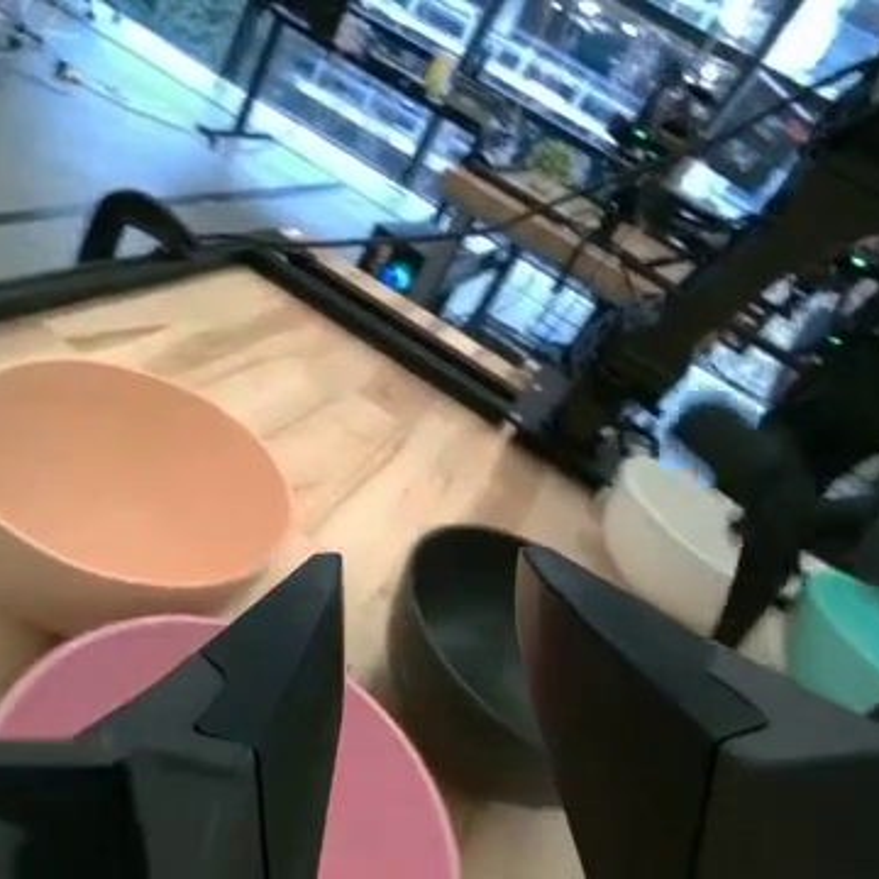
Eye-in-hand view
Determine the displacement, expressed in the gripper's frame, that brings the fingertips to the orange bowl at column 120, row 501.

left 5.2 inches, down 4.3 inches and forward 10.8 inches

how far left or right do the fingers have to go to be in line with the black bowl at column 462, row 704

right 1.3 inches

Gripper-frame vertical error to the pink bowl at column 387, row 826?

down 6.3 inches

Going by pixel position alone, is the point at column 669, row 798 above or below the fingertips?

below

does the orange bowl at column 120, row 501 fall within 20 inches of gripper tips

yep

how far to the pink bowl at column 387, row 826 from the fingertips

7.8 inches

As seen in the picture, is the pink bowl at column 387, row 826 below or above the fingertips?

below

